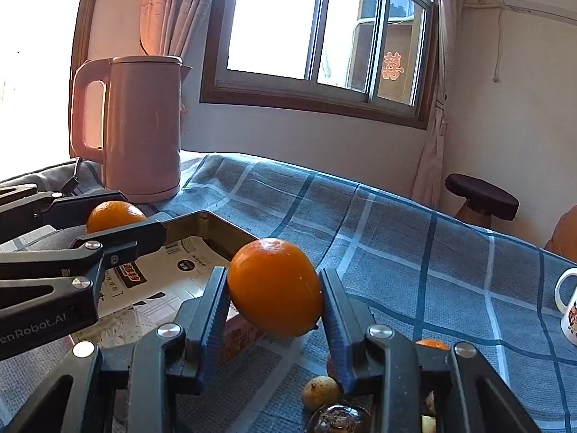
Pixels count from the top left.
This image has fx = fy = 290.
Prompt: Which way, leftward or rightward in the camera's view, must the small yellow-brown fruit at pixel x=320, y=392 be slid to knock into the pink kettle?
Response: leftward

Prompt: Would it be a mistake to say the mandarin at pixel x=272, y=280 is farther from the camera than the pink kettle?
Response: yes

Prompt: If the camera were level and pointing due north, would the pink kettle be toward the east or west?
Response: west

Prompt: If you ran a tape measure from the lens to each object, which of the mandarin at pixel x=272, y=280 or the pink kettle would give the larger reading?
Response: the pink kettle

